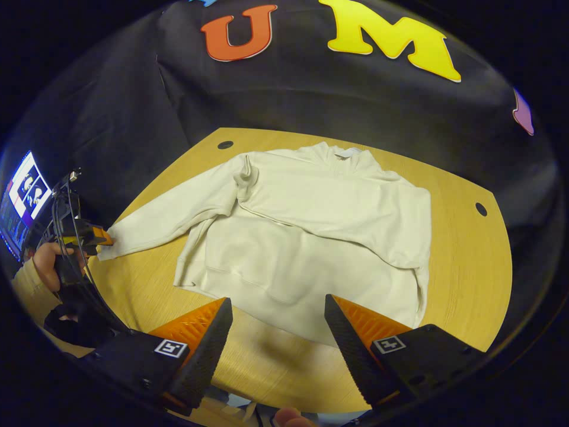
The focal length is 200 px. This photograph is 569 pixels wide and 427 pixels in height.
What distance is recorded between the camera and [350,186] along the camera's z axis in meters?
0.412

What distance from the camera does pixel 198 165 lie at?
52.7 centimetres

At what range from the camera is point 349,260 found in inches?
10.92

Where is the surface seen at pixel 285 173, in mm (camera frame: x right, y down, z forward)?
(4, -110, 450)

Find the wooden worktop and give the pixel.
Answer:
(467, 266)

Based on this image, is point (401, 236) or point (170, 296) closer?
point (170, 296)

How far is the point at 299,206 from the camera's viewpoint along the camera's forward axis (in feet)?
1.233

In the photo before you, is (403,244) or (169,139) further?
(169,139)

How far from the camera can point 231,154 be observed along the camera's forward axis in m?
0.554

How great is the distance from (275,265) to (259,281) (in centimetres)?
3.7

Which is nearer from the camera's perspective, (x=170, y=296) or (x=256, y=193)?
(x=170, y=296)

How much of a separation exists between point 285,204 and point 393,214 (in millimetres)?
224

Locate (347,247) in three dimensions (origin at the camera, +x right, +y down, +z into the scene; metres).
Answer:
(0.102, 0.062, 0.291)

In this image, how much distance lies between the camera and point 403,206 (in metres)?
0.359

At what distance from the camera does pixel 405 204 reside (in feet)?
1.186

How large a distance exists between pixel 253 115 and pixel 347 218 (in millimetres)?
559

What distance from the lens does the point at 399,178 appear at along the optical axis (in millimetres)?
422

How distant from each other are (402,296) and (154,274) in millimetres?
451
